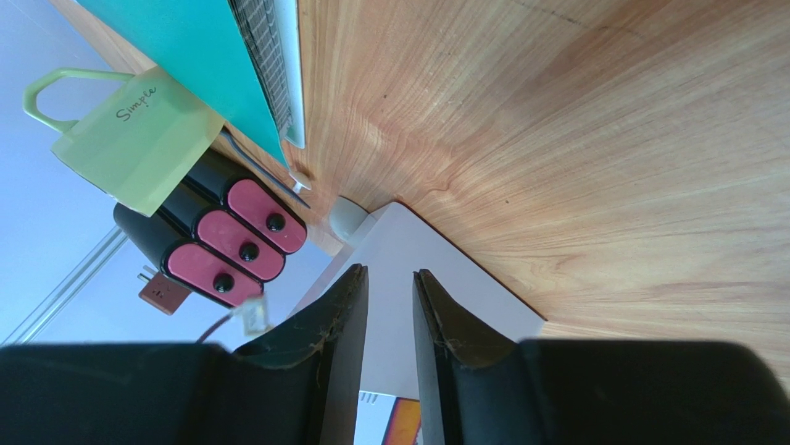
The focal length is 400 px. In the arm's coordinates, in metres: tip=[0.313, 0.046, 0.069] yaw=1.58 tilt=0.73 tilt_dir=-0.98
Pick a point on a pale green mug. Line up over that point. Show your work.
Pale green mug: pixel (136, 144)
Where the gripper would land: (470, 157)
Offset right in the picture ≈ -0.222 m
Offset up in the picture ≈ -0.112 m (as if seen from straight overhead; perspective puts the point's pixel above the landing spot)
Picture right, in the arm's axes = (cos(yaw), sin(yaw)) = (cos(1.58), sin(1.58)) = (-0.009, 1.000)
Picture up, in the arm's axes = (-sin(yaw), cos(yaw)) = (-1.000, -0.009)
Move = offset right × picture right + offset up × picture up = -0.222 × (-0.009, 1.000) + (-0.112) × (-1.000, -0.009) = (0.114, -0.221) m
Target = tip + move = (0.313, 0.046) + (0.114, -0.221) = (0.427, -0.175) m
Distance to move = √(0.114² + (-0.221)²) = 0.249 m
Lined up already (within 0.02 m)? 0.249 ≥ 0.02, so no
